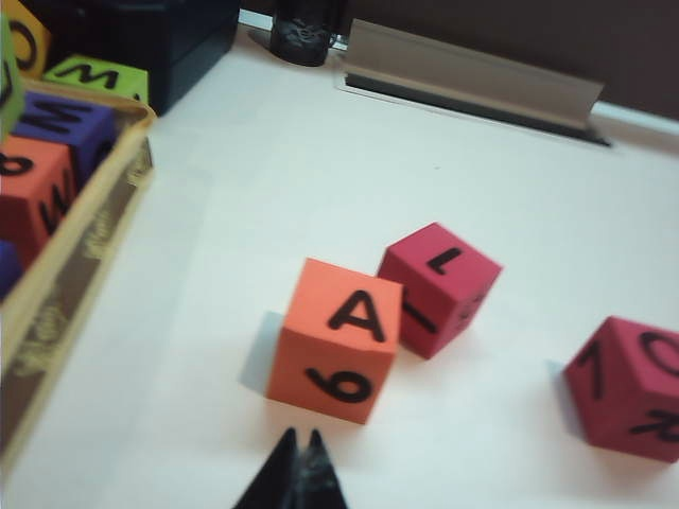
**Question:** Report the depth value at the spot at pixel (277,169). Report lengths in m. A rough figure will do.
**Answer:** approximately 0.41m

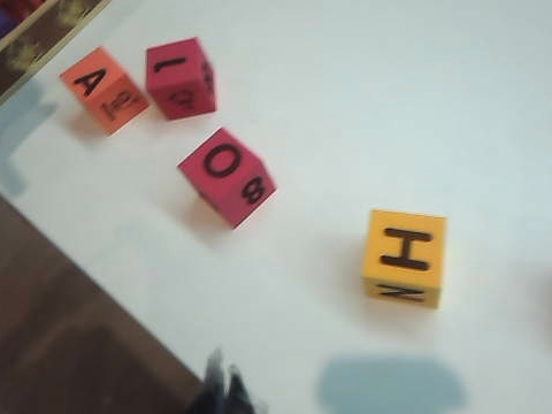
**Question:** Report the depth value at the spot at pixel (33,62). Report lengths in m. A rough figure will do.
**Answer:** approximately 0.55m

